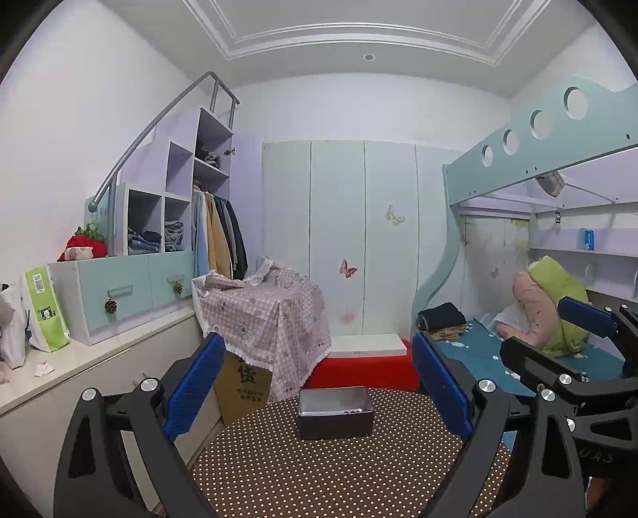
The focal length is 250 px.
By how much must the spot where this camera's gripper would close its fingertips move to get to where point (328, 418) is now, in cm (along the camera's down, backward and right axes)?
(24.5, -26.4, 1.6)

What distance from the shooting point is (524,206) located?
5.028ft

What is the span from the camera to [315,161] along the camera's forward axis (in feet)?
5.738

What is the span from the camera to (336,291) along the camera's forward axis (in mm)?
1820

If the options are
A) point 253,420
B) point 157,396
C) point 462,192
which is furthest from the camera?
point 462,192

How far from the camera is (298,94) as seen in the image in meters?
1.735

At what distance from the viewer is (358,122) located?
1.711 meters

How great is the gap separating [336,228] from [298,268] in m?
0.406

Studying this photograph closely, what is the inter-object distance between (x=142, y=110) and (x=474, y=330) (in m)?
2.737

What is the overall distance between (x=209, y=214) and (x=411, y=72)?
2.110 metres

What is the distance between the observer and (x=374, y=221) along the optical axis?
174.8 cm

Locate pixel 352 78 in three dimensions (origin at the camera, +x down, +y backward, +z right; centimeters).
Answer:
(-164.1, -168.2, 28.6)

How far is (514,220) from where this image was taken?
160.0 cm

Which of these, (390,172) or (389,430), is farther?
(390,172)

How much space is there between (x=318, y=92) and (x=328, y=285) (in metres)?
1.623

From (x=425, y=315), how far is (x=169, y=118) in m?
2.215

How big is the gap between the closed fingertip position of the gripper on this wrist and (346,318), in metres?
1.750

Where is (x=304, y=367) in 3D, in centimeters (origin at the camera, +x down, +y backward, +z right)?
(53.8, -123.6, -8.4)

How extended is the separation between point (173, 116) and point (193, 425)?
186.7 centimetres

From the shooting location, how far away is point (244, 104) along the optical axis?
177.4 cm

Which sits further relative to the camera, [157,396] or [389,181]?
[389,181]

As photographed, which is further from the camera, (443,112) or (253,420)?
(443,112)

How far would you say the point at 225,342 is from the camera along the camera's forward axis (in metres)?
1.092

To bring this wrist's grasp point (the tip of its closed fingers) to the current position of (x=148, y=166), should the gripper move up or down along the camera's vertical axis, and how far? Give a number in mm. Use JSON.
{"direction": "up", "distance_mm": 559}

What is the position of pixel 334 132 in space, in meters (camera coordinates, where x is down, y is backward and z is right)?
(-1.053, -1.734, 0.116)

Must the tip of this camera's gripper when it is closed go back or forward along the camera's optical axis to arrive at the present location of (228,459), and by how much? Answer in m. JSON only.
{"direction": "forward", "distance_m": 0.194}

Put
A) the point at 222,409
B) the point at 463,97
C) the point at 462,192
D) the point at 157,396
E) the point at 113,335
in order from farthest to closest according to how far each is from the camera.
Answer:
the point at 463,97 → the point at 462,192 → the point at 222,409 → the point at 113,335 → the point at 157,396
